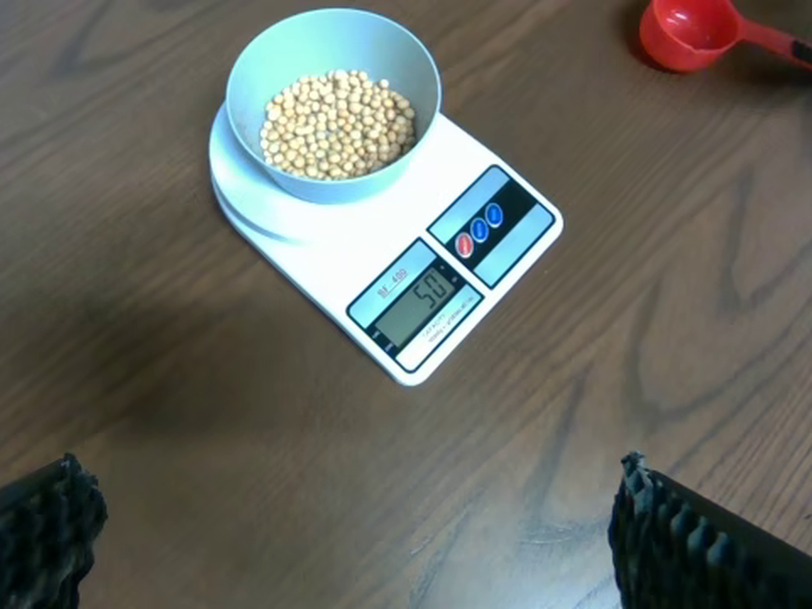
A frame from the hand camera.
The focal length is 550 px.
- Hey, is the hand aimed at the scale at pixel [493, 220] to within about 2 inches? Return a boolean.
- false
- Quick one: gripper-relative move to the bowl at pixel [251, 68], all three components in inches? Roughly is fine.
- 2 inches left / 2 inches up / 11 inches forward
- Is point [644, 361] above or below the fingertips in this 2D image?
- above
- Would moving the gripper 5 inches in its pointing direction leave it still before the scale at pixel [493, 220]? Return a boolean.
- true
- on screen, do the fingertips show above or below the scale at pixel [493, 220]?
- below
